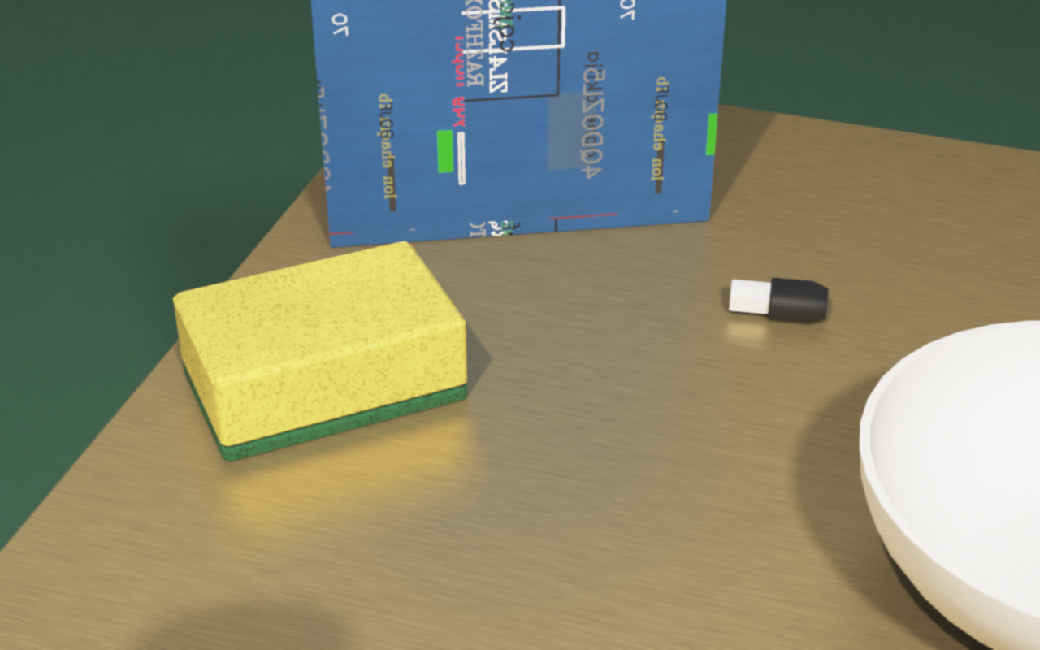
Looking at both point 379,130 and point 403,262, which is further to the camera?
point 379,130

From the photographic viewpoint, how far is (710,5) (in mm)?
634

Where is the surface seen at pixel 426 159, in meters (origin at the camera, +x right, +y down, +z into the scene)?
(-0.037, -0.066, 0.657)

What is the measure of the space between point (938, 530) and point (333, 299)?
0.221 metres

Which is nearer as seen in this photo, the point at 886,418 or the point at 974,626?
the point at 974,626

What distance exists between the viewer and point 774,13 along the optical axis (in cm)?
237.7

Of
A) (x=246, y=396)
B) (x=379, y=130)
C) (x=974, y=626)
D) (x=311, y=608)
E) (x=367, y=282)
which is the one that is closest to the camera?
(x=974, y=626)

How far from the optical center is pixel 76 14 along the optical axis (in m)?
2.373

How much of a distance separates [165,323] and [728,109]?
108.6 centimetres

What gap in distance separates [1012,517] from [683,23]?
22.8cm

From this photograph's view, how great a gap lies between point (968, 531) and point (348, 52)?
286 millimetres

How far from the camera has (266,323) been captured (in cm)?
57.1

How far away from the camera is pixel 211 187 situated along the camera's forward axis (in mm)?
1976

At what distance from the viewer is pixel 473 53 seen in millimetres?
632

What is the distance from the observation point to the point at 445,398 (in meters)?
0.588

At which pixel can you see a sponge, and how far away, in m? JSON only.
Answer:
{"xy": [320, 348], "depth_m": 0.559}

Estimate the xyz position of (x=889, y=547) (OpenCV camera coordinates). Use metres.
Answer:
(0.108, 0.065, 0.481)

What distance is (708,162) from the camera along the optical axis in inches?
26.56
